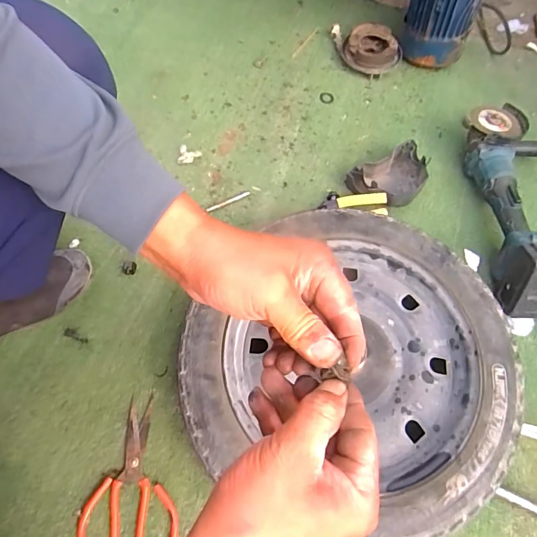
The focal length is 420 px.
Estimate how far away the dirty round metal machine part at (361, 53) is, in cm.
89.1
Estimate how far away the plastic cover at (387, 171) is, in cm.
73.6
